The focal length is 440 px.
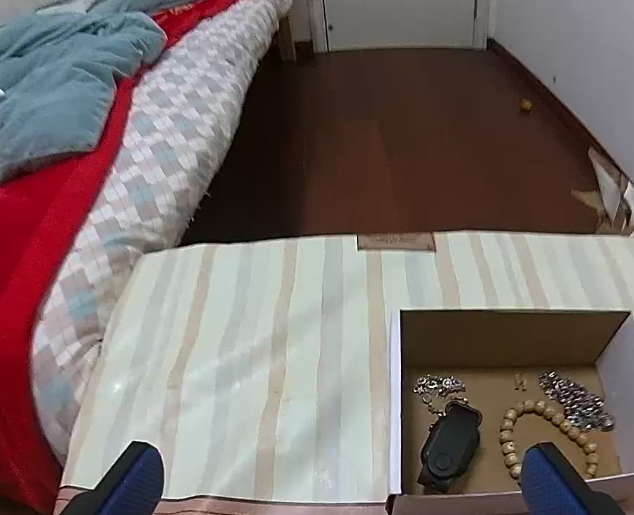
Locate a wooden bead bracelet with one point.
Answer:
(522, 432)

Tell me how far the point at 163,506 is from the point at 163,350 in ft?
0.443

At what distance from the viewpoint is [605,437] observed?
24.8 centimetres

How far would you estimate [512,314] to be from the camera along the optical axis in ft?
0.851

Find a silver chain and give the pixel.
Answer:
(578, 400)

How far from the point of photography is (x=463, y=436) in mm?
221

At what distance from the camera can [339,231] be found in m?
1.112

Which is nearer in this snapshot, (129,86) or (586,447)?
(586,447)

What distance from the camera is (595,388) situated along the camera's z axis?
27.6cm

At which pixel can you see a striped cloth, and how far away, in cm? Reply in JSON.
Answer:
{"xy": [266, 347], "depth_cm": 34.0}

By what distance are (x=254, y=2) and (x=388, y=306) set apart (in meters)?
1.305

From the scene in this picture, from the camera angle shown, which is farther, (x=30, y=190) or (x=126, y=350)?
(x=30, y=190)

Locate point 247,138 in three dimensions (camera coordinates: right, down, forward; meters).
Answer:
(-0.249, -0.429, 1.514)

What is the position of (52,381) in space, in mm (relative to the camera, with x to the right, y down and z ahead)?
(-238, 101, 324)

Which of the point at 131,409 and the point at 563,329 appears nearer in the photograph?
the point at 563,329

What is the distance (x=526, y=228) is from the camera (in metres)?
1.065

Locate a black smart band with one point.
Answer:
[450,450]

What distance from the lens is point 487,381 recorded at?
0.296 metres

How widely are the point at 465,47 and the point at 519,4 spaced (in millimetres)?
522

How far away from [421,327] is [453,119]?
140.6 cm

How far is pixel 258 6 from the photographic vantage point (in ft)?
4.024
